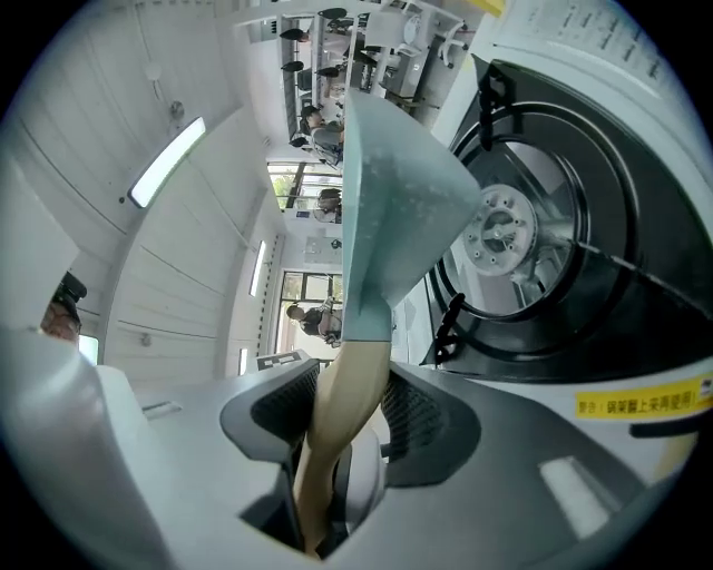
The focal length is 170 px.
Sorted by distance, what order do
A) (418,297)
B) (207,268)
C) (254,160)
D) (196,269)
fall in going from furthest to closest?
(254,160)
(207,268)
(196,269)
(418,297)

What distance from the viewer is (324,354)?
15.724ft

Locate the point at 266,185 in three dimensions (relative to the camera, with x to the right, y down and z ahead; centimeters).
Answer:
(-212.8, -239.5, 353.4)

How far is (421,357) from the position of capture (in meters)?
0.342

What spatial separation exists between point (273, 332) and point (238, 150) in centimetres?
453.8

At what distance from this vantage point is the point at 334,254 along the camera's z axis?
4988mm

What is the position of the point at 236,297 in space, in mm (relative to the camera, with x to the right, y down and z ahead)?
(-2116, 275, 2694)

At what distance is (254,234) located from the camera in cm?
355.9

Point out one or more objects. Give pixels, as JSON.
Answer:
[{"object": "pan", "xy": [391, 189]}, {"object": "burner", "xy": [506, 238]}]

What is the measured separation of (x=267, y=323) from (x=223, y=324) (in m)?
2.092

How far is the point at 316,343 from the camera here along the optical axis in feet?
15.973

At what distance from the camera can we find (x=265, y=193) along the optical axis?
138.61 inches

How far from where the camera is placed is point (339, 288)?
552.0 centimetres

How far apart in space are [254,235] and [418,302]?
4.207m

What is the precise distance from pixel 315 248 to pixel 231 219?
104.86 inches

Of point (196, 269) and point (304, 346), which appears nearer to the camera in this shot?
point (196, 269)

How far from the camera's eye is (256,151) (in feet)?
8.714

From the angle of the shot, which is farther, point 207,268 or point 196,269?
point 207,268
